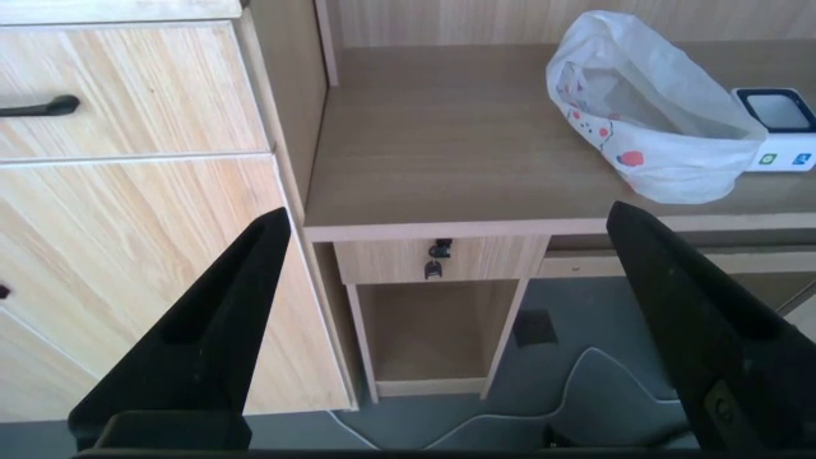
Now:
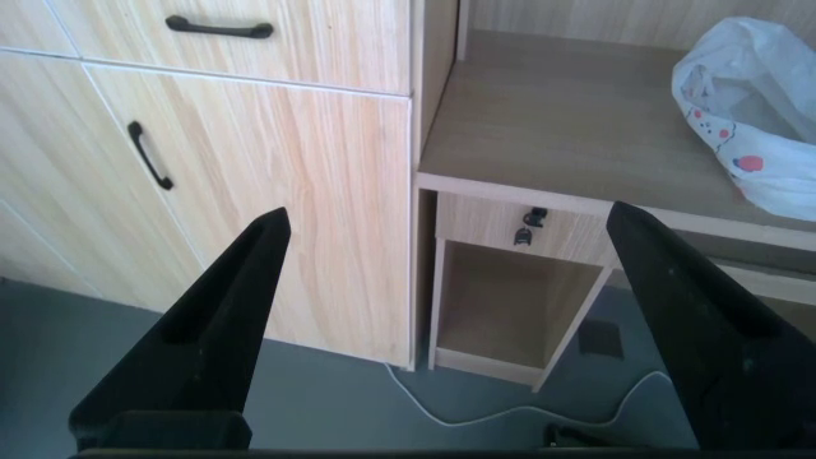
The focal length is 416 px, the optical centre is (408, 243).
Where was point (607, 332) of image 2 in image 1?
[538, 321]
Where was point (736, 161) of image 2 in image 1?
[619, 158]
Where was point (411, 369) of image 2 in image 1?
[354, 408]
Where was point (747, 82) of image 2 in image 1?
[614, 69]
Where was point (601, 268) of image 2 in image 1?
[517, 280]
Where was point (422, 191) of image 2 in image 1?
[316, 245]
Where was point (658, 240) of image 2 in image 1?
on the gripper
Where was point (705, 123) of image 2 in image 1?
[585, 123]
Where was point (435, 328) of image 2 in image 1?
[369, 365]
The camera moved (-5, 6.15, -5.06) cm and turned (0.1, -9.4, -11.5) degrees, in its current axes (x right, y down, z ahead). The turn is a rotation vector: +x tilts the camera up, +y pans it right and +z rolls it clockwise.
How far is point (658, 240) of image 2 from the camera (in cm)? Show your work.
Match in image 1: it moves with the camera, so can't triangulate
Estimated depth ≈ 10.7 cm
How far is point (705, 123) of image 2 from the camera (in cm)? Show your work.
Match in image 1: (585, 123)
Lens distortion: small
With the camera's turn undone = (585, 123) rotated by (-0.1, 9.4, 11.5) degrees = (695, 161)
Parallax in y = 161 - 123 = 38 px
Pixels from centre = 161 - 243 = -82 px
Depth = (focal length * move down - pixels from centre * move ahead) / parallax = (416 * 6.15 - (-82) * (-5.06)) / 38 = (2558.4 - 414.92) / 38 = 2143.48 / 38 = 56.4 cm
